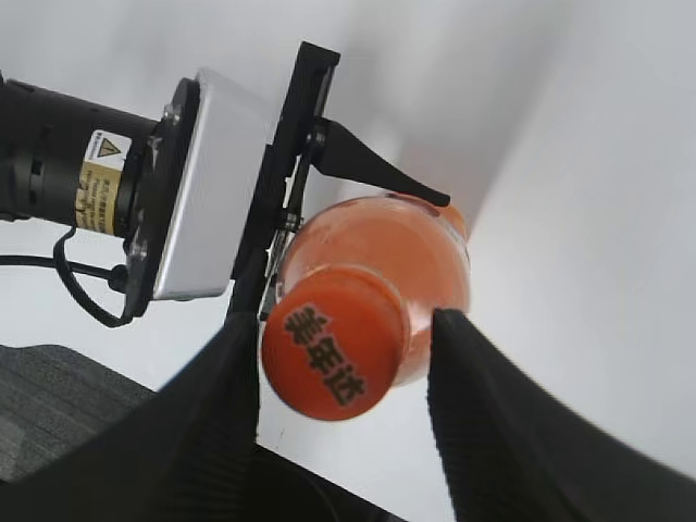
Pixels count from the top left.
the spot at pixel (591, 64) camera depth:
30.3 cm
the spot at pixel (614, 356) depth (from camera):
32.1 cm
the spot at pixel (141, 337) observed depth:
39.4 cm
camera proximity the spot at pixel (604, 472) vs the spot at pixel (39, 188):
The spot at pixel (604, 472)
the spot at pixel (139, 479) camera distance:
6.3 cm
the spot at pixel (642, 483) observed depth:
6.1 cm
